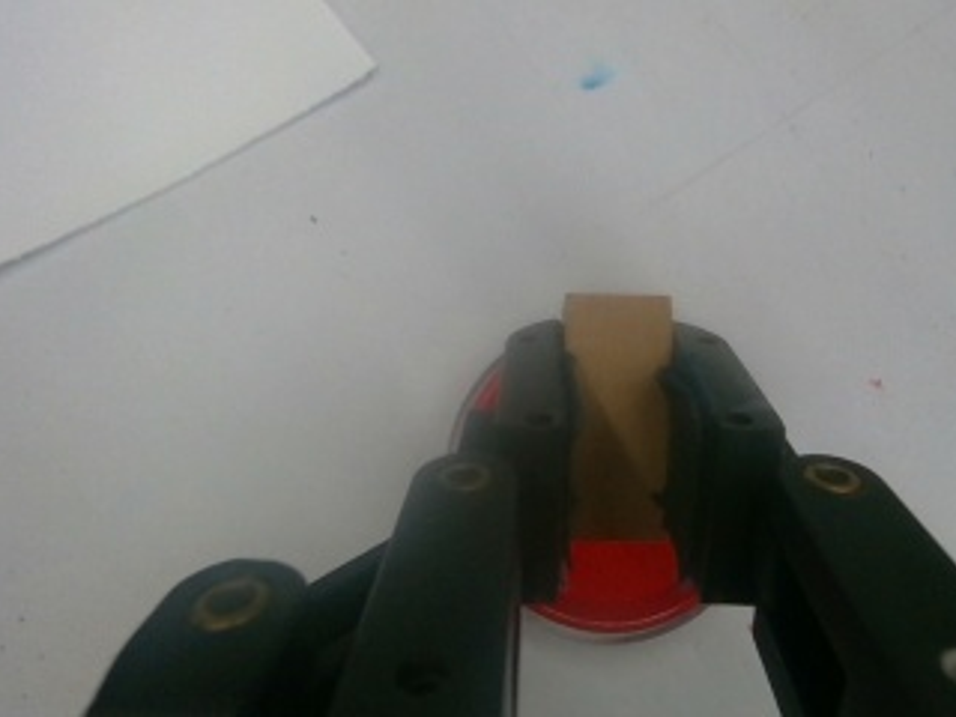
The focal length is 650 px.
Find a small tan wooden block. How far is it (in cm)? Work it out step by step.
Position in the image: (616, 327)
Endpoints: (618, 297), (618, 539)
Size in the image = 539 - 297 = 242 px
Physical size ≈ 3.5 cm
Distance from the camera = focal length * physical size / size in the image = 650 * 3.5 / 242 = 9.4 cm
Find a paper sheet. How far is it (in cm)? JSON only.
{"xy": [94, 97], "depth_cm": 18.6}
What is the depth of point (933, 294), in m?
0.21
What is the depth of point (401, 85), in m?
0.20
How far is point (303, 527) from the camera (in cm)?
16.3
